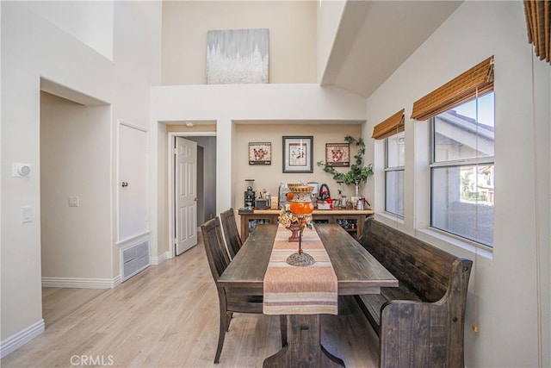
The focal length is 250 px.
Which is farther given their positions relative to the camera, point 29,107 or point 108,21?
point 108,21

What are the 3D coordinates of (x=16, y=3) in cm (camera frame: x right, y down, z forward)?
(-211, -147, 206)

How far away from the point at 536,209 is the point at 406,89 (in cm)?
177

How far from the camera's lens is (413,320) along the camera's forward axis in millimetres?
1463

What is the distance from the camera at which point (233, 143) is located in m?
4.12

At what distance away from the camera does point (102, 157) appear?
3.09 metres

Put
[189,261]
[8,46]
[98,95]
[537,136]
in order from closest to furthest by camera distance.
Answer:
[537,136]
[8,46]
[98,95]
[189,261]

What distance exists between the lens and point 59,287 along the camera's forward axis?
124 inches

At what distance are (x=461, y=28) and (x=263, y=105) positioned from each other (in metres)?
2.60

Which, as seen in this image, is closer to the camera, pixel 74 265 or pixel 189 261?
pixel 74 265

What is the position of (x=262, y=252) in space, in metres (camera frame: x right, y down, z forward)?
(-0.11, 0.56, 2.05)

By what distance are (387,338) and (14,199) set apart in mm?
2899

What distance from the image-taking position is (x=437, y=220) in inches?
89.9

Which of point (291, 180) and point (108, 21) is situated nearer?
point (108, 21)

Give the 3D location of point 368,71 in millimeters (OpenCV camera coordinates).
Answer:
(1136, -1372, 3064)

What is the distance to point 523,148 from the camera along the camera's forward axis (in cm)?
127

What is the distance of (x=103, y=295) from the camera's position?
2.95 meters

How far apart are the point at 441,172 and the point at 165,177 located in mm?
3893

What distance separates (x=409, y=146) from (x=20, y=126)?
346 centimetres

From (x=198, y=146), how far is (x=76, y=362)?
4655 mm

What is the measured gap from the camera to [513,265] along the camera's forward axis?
132 centimetres

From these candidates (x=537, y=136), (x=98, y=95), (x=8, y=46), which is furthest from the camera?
(x=98, y=95)

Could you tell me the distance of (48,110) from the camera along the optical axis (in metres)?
3.09
